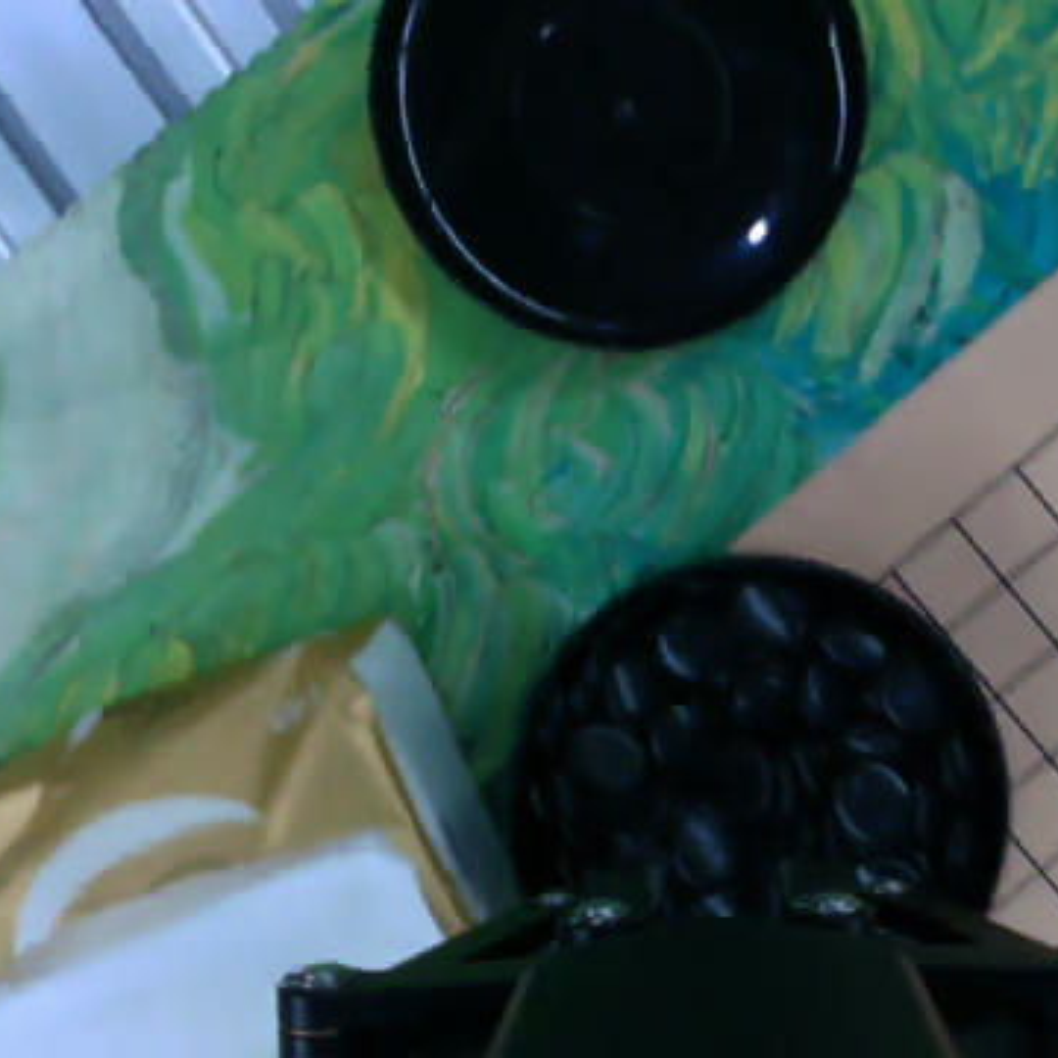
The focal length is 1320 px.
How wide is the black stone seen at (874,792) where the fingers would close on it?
~1.9 centimeters.
